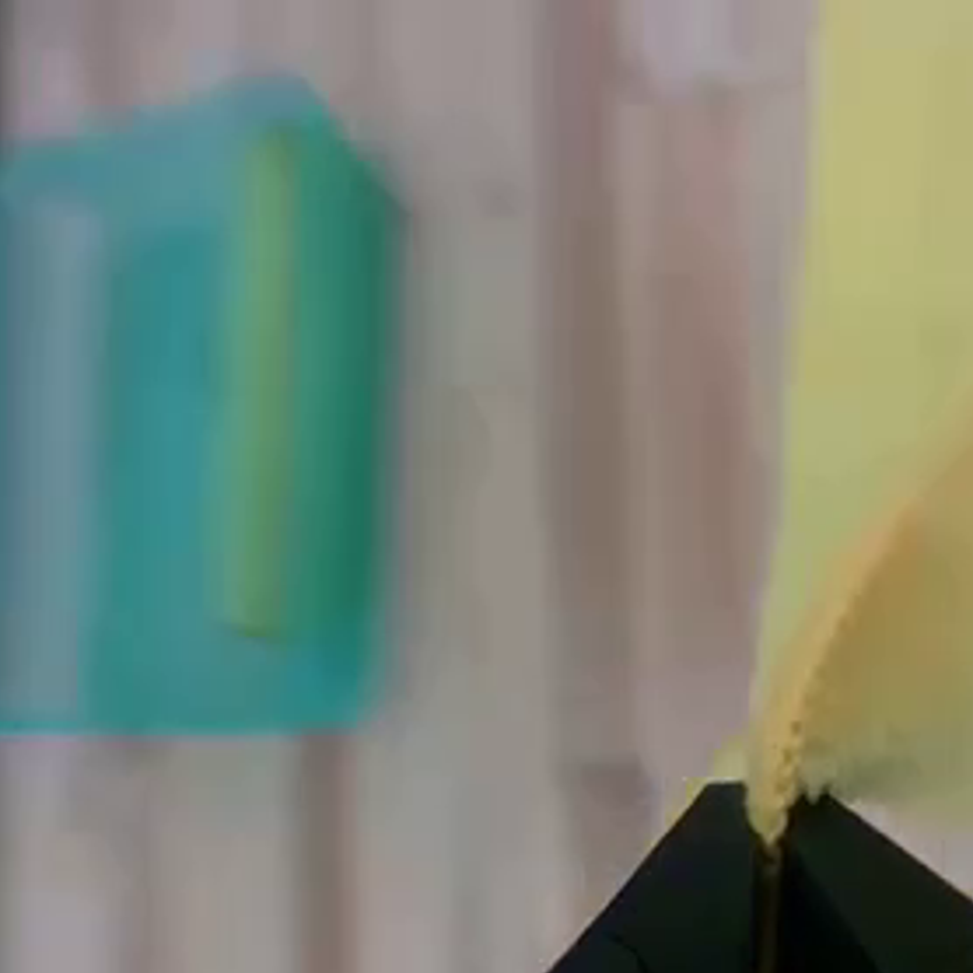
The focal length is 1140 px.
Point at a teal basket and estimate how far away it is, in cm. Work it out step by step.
Pixel: (173, 239)
Opposite edges: (151, 733), (172, 110)
Apparent size = √((172 - 151)² + (733 - 110)²) = 623 px
True size ≈ 26.7 cm
Distance = focal length × true size / apparent size = 1140 × 26.7 / 623 = 48.9 cm
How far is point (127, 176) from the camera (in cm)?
51.4
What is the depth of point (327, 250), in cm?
44.5
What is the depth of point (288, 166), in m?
0.44
